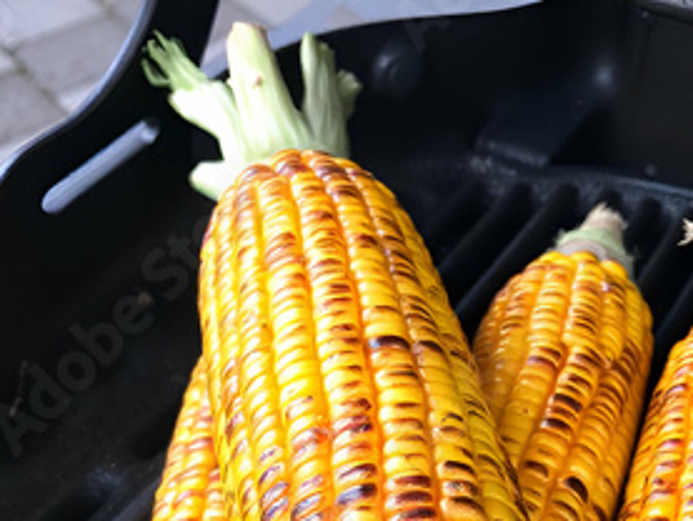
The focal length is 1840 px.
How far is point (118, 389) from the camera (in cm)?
55.1
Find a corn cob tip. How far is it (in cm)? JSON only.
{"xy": [256, 101], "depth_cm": 52.3}
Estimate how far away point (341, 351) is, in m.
0.437
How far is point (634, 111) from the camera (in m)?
0.641
